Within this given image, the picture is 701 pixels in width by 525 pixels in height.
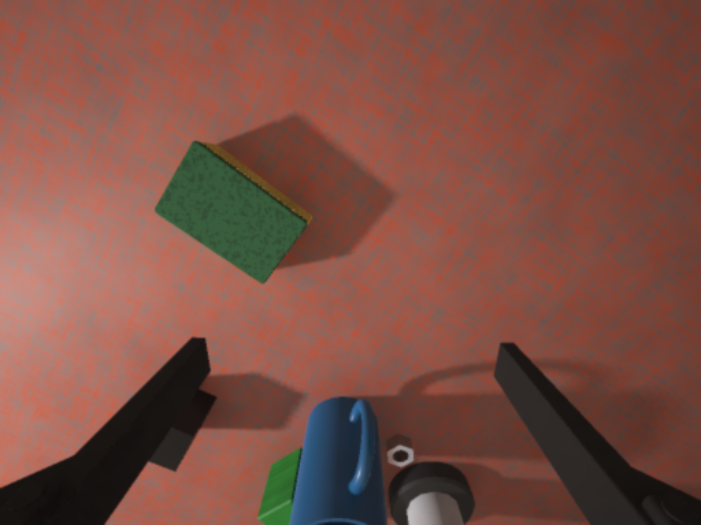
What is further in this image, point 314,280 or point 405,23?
point 314,280

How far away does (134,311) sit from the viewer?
10.62 inches

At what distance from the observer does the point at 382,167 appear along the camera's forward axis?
232 mm

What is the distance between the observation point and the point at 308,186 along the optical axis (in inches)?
9.30

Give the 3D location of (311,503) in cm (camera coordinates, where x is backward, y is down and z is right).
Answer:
(-20.8, 16.7, -2.7)

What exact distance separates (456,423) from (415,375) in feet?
0.242

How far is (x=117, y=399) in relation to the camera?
300mm

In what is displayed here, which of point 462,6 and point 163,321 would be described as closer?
point 462,6

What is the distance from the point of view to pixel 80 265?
0.843 ft

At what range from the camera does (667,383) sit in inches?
11.46

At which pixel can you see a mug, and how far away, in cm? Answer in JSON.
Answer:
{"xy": [337, 466], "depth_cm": 22.8}

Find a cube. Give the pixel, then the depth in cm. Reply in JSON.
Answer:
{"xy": [184, 431], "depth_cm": 25.4}

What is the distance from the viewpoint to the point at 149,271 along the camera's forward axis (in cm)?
25.8

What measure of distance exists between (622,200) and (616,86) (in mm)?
84

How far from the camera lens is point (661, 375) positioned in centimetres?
28.8

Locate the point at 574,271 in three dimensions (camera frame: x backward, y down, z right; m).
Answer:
(-0.257, 0.008, 0.191)

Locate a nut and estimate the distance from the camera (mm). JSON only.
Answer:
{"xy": [400, 455], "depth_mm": 312}

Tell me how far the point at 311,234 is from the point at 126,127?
157 millimetres

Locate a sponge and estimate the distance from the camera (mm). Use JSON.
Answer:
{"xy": [232, 211], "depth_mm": 210}

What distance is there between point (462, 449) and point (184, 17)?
0.444m

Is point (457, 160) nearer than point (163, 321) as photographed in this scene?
Yes
